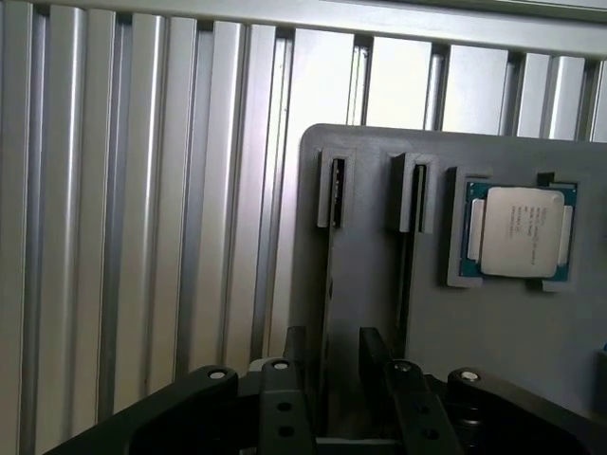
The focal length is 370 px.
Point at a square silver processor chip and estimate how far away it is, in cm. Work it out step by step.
Pixel: (524, 217)
Edges: (517, 276), (526, 187)
Apparent size = sqrt((526 - 517)^2 + (276 - 187)^2) = 89 px
True size ≈ 4.2 cm
Depth = focal length * true size / apparent size = 370 * 4.2 / 89 = 17.5 cm
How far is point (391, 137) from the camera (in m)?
0.184
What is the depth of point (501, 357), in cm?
19.2
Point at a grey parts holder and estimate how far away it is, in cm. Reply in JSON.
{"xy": [380, 225], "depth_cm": 18.6}
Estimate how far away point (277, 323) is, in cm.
19.5
